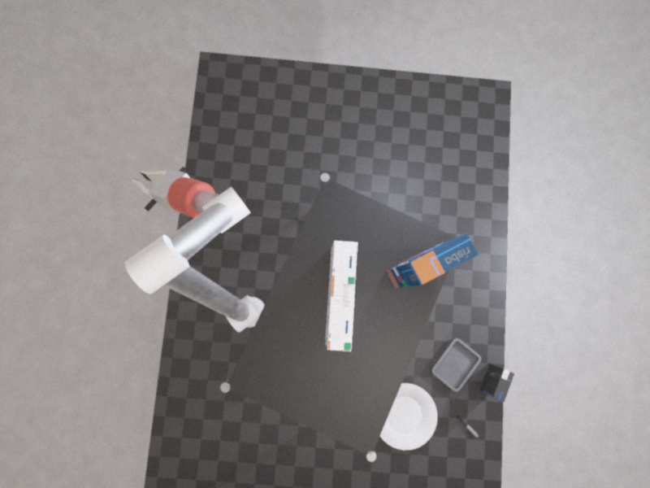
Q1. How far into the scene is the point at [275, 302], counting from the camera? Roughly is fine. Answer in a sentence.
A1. The camera is 0.76 m from the point at [275, 302].

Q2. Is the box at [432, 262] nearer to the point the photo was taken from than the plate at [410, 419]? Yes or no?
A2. Yes.

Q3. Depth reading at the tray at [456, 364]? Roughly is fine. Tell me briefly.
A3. About 1.07 m from the camera.

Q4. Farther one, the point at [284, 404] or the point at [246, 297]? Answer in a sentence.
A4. The point at [246, 297] is further away.

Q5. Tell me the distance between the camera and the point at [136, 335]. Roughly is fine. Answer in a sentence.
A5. It's 1.75 m away.

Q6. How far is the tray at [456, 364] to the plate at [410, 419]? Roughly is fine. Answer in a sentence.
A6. The distance is about 0.18 m.

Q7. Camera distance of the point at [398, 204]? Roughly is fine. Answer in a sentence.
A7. It's about 1.12 m away.

